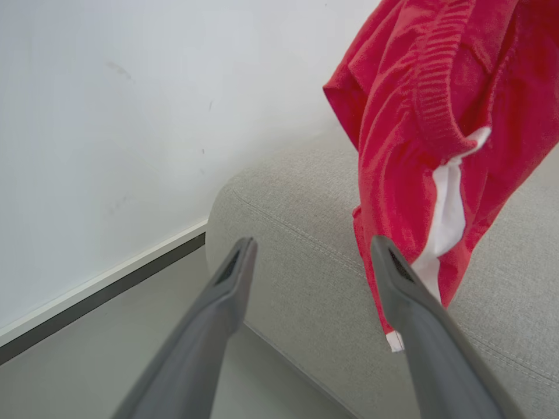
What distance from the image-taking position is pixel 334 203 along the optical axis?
1.197 feet

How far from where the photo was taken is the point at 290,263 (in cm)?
34.7

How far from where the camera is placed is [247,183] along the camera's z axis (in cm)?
42.1

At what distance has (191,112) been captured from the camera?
59.1 centimetres

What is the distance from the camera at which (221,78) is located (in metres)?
0.607

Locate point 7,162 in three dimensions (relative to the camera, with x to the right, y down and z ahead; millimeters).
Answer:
(-372, -64, 411)

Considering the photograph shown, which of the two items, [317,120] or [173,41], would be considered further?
[317,120]

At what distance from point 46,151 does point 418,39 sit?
51.0cm

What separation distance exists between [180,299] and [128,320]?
0.343 ft

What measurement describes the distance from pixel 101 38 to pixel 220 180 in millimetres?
359

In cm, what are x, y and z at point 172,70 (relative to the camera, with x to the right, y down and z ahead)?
(-18.8, -24.5, 52.6)

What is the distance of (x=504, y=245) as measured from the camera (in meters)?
0.300

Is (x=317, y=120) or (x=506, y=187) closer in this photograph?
(x=506, y=187)

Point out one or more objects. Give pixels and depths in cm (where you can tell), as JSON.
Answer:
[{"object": "white wall", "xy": [81, 145], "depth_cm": 47.2}, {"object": "seat", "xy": [517, 280], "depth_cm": 26.9}, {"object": "hanging clothing", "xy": [448, 88]}]

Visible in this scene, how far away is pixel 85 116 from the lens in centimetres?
46.0

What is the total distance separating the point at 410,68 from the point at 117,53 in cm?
47.4

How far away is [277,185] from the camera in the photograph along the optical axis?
402 millimetres

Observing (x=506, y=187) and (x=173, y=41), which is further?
(x=173, y=41)
